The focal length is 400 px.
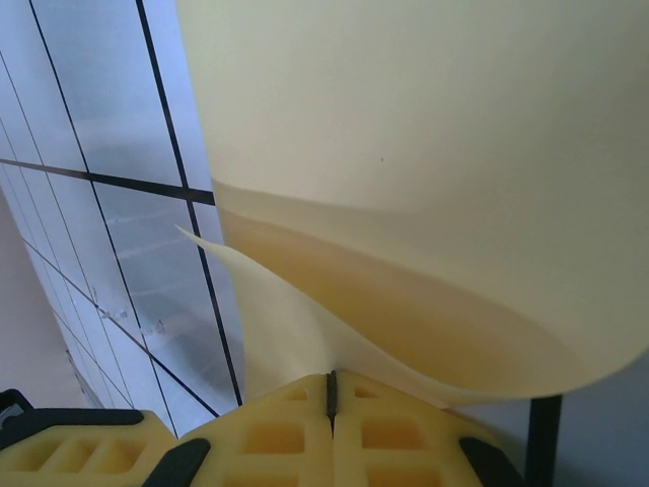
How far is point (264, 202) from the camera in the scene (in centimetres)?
9.1

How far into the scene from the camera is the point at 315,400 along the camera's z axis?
76 millimetres

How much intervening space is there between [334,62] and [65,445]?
115 mm

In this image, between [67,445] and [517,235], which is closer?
[517,235]

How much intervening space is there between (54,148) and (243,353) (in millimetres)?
176

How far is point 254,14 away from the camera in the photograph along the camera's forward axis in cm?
7.3

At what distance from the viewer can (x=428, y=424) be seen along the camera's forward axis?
0.07 metres

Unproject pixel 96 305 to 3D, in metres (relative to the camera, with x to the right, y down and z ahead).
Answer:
(-0.165, 0.042, 0.289)

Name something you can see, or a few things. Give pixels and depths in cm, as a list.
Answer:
- paper (426, 152): 5.8 cm

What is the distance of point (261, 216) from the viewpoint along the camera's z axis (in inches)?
3.70

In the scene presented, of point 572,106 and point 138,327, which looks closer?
point 572,106

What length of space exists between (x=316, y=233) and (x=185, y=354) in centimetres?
12.3

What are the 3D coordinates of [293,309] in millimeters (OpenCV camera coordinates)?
(-7, 15, 96)

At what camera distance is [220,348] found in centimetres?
14.3

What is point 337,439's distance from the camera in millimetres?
63

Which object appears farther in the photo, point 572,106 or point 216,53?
point 216,53

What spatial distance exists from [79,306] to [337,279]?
13.82 inches

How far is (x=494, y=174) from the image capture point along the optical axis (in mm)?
52
